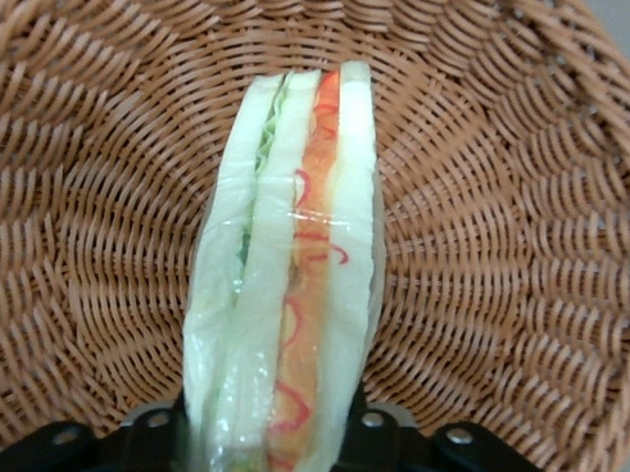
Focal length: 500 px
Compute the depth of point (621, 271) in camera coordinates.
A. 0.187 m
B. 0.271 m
A
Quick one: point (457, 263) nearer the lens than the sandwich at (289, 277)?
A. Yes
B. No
B
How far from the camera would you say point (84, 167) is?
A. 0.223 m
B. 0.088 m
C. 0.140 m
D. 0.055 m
A
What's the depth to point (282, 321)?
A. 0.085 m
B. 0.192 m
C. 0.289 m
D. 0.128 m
D
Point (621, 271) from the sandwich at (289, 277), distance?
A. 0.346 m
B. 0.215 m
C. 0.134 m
C
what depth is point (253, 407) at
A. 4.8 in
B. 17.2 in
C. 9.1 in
A
